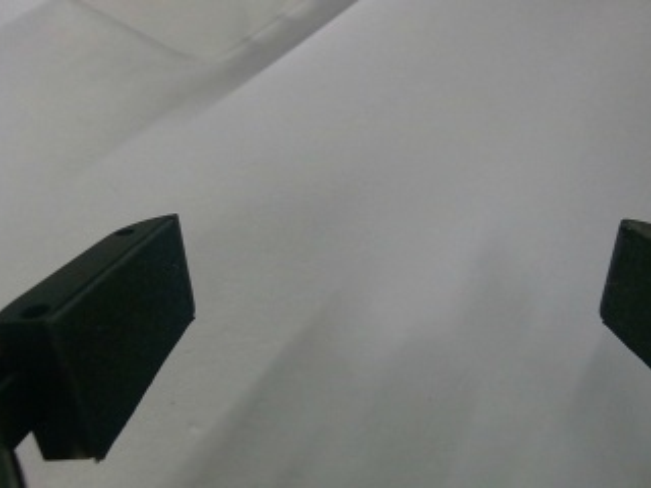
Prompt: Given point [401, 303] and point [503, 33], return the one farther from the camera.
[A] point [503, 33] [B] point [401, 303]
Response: A

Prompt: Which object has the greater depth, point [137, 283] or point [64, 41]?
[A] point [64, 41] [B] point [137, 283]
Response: A

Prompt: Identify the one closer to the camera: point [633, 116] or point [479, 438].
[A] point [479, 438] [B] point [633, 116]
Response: A

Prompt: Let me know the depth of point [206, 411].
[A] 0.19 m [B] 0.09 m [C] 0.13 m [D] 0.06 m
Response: C

